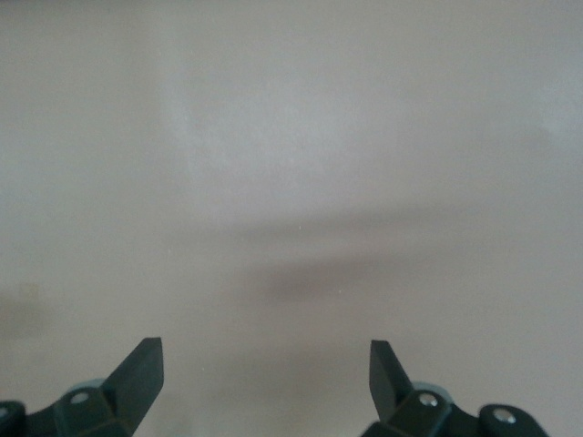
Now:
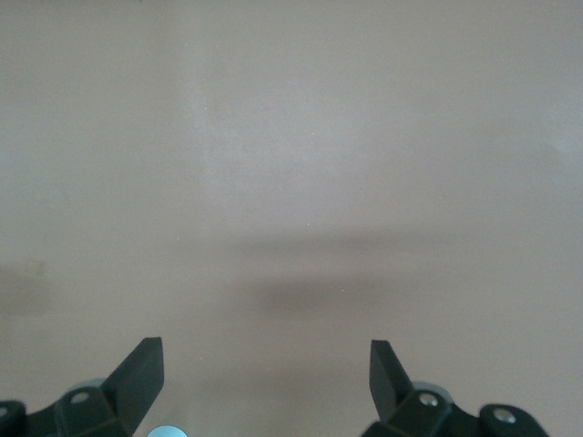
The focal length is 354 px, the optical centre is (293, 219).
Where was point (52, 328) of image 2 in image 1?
[52, 349]
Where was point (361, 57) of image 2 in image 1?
[341, 52]
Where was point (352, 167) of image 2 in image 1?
[341, 165]
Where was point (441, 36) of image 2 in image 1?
[423, 24]
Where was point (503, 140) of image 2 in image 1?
[493, 127]
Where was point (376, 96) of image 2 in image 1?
[360, 90]
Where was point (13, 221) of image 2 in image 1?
[2, 246]
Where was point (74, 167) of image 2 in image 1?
[58, 186]
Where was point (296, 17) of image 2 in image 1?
[271, 15]
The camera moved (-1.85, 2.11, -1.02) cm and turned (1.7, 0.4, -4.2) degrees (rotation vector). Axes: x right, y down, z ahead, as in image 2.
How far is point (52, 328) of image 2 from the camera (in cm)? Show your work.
Match in image 1: (52, 349)
Lens distortion: small
With the camera's turn undone = (52, 349) rotated by (-1.7, -0.4, 4.2) degrees = (36, 343)
Disparity in x = 36 − 52 = -16 px
Pixels from centre = 36 − 293 = -257 px
Depth = (focal length × move right − pixels from centre × move ahead) / disparity = (354 × (-1.85) − (-257) × (-1.02)) / (-16) = (-654.9 − 262.14) / (-16) = -917.04 / (-16) = 57.3 cm
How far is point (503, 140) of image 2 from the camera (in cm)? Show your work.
Match in image 1: (493, 127)
Lens distortion: small
With the camera's turn undone = (493, 127) rotated by (-1.7, -0.4, 4.2) degrees = (494, 153)
Disparity in y = 153 − 140 = 13 px
Pixels from centre = 153 − 219 = -66 px
Depth = (focal length × move down − pixels from centre × move ahead) / disparity = (354 × 2.11 − (-66) × (-1.02)) / 13 = (746.94 − 67.32) / 13 = 679.62 / 13 = 52.3 cm
